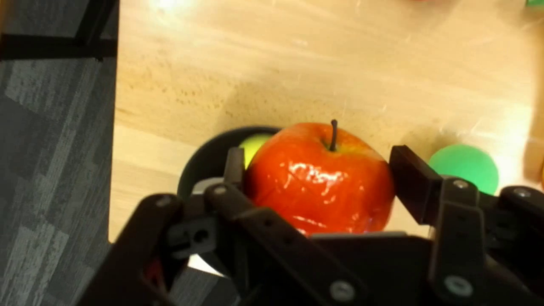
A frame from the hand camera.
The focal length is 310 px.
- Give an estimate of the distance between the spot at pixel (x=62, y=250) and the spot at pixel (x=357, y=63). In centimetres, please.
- Roughly 161.7 cm.
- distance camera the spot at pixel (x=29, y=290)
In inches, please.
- Roughly 59.8 in.
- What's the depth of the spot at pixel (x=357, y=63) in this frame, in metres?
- Roughly 0.316 m.
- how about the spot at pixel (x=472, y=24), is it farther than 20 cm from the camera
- Yes.
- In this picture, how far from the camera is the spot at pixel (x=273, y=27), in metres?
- Roughly 0.327 m.
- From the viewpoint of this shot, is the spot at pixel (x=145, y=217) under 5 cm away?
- No.
